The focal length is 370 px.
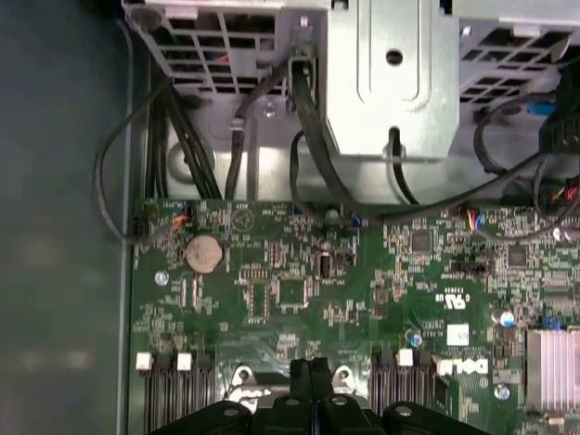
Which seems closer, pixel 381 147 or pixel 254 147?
pixel 381 147

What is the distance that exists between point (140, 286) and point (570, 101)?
22.7cm

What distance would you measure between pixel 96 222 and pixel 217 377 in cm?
10.5

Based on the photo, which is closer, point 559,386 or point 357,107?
point 357,107

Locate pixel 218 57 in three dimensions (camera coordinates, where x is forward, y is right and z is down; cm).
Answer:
(17.1, -3.3, -7.5)

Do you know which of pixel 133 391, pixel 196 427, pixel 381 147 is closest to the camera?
pixel 196 427

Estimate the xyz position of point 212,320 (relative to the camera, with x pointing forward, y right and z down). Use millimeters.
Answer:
(203, -43, 57)

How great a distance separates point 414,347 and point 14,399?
178 mm

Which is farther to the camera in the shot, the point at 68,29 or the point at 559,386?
the point at 559,386

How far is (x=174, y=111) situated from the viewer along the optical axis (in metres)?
0.212

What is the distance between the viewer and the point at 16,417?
0.112 meters

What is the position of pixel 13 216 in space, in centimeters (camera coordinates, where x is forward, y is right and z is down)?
(10.9, -8.4, 0.0)

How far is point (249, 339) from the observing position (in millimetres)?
203

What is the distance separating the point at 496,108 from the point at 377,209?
8.6 centimetres

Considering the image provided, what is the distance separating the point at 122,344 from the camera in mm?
192

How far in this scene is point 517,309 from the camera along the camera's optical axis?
0.213 metres

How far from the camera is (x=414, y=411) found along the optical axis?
0.334ft

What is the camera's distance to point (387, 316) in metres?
0.209

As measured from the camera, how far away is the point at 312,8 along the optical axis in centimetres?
13.3

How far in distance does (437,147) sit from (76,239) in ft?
0.471

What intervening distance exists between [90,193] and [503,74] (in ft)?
0.670

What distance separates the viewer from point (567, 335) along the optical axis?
0.675 feet

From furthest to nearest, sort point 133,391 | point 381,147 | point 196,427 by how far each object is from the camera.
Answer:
point 133,391 > point 381,147 > point 196,427
